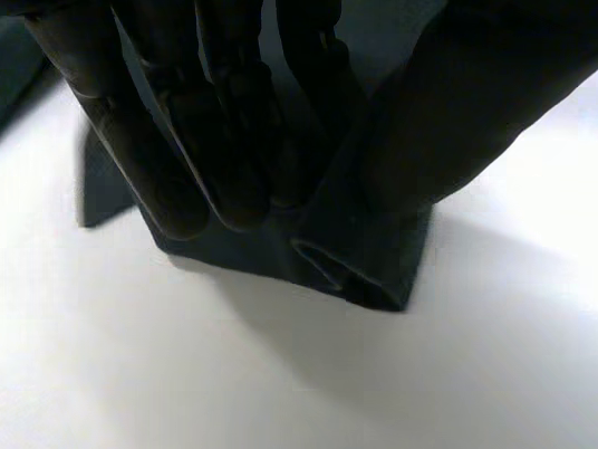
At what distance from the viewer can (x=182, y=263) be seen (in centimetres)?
38.8

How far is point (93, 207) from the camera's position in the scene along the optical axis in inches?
16.96

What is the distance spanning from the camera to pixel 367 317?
0.333 m

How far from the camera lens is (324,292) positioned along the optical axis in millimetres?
350

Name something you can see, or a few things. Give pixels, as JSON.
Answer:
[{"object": "dark cloth", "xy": [348, 257]}]
